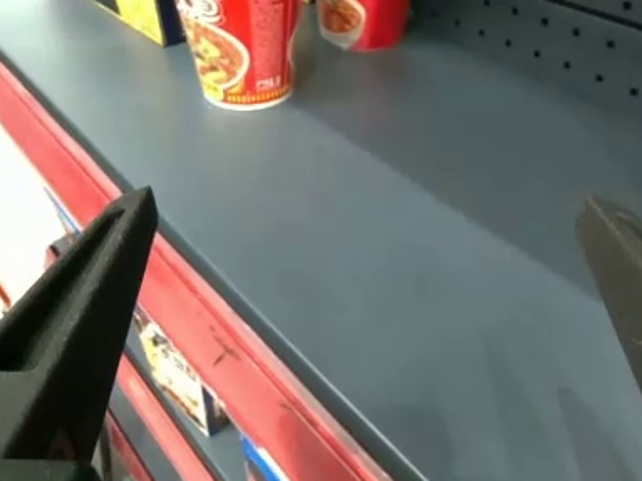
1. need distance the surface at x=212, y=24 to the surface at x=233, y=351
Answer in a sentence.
The surface at x=212, y=24 and the surface at x=233, y=351 are 222 millimeters apart.
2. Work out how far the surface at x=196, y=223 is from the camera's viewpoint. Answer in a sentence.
The distance from the camera to the surface at x=196, y=223 comes out to 311 millimeters.
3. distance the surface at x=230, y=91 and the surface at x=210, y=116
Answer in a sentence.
The estimated distance from the surface at x=210, y=116 to the surface at x=230, y=91 is 24 millimeters.
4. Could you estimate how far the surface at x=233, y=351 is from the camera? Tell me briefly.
The surface at x=233, y=351 sits 279 millimeters from the camera.
